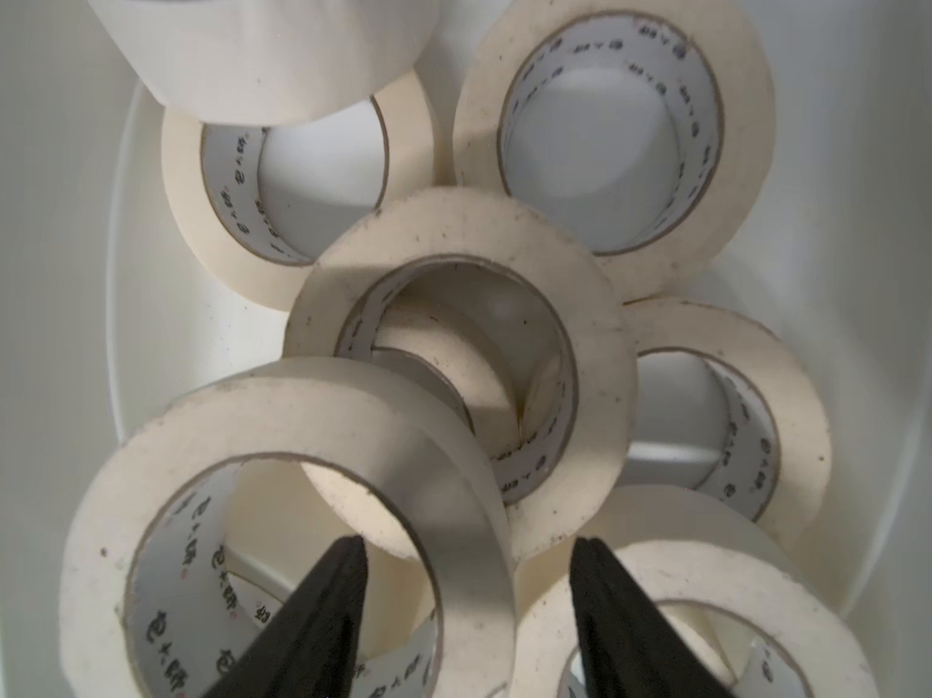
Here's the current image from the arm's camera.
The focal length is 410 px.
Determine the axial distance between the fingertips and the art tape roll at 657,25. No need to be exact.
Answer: It's 5 in.
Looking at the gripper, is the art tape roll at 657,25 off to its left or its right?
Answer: Right.
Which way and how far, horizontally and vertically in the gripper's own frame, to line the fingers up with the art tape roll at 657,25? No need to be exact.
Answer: You'd move 3 in right and 5 in up.
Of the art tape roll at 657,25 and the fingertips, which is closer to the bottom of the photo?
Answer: The fingertips are closer to the bottom edge than the art tape roll at 657,25.
